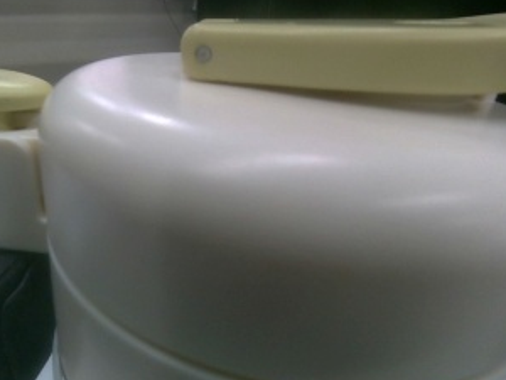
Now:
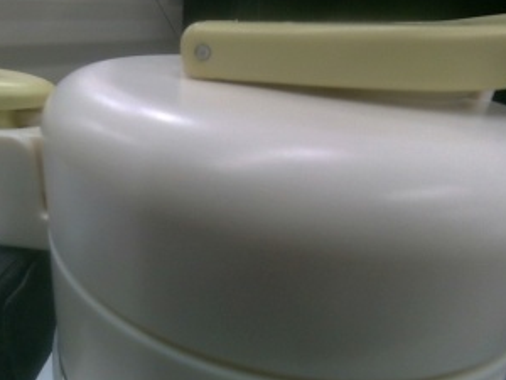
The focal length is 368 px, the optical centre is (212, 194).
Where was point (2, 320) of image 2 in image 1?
on the gripper
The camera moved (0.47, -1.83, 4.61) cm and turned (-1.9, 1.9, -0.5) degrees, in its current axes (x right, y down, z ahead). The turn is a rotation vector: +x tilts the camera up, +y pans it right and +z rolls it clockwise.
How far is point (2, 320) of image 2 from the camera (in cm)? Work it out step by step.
Match in image 1: it moves with the camera, so can't triangulate
Depth by eye ≈ 6.3 cm
